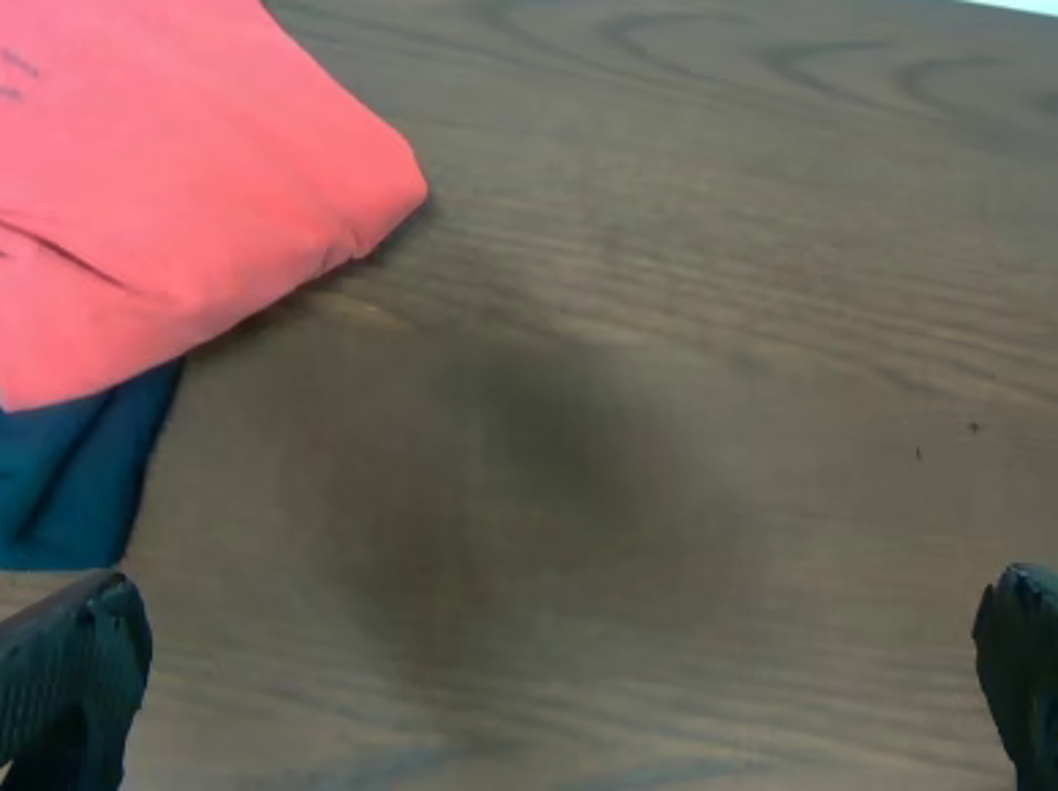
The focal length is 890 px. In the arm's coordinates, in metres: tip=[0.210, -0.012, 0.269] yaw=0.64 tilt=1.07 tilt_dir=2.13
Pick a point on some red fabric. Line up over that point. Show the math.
Red fabric: at (31, 85)
Where the gripper would land: below the picture
Offset right in the picture ≈ -0.188 m
Offset up in the picture ≈ 0.241 m
Picture right, in the arm's axes = (cos(yaw), sin(yaw)) = (cos(0.64), sin(0.64)) = (0.802, 0.597)
Picture up, in the arm's axes = (-sin(yaw), cos(yaw)) = (-0.597, 0.802)
Move = offset right × picture right + offset up × picture up = -0.188 × (0.802, 0.597) + 0.241 × (-0.597, 0.802) = (-0.295, 0.081) m
New position = tip + move = (0.210, -0.012) + (-0.295, 0.081) = (-0.085, 0.069) m
Distance to move = √((-0.295)² + 0.081²) = 0.306 m
Lined up already (within 0.02 m)? 0.306 ≥ 0.02, so no
